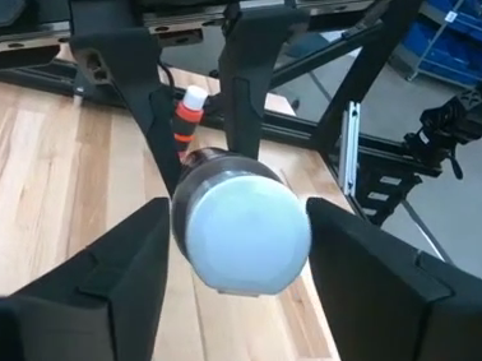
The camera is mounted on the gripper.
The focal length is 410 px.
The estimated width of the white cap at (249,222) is 2.7 cm.
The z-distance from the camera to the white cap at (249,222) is 8.7 cm.
